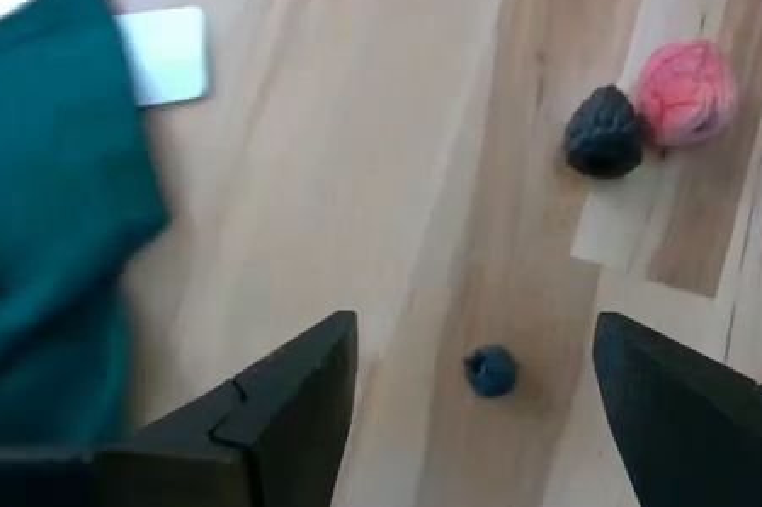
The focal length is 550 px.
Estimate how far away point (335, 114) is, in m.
0.18
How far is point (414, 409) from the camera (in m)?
0.17
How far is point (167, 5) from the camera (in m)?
0.19
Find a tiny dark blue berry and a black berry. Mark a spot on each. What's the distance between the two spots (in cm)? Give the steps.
Tiny dark blue berry: at (489, 371), depth ≈ 15.9 cm
Black berry: at (602, 131), depth ≈ 15.6 cm
Difference in the image plane ≈ 7.6 cm
Depth difference = 15.9 − 15.6 = 0.3 cm
Total distance = √(difference in the image plane² + depth difference²) = √(7.6² + 0.3²) = 7.6 cm
